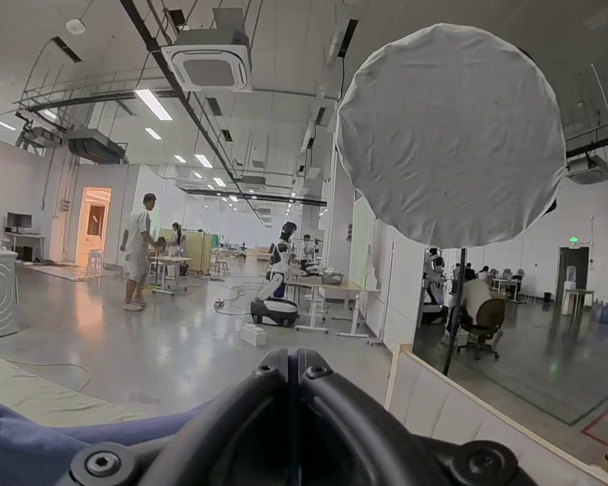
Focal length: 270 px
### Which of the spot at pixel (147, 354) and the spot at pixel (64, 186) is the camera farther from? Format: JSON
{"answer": "spot at pixel (64, 186)"}

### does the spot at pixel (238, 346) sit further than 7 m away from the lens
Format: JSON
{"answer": false}

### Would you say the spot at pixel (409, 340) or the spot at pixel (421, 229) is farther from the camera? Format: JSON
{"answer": "spot at pixel (409, 340)"}

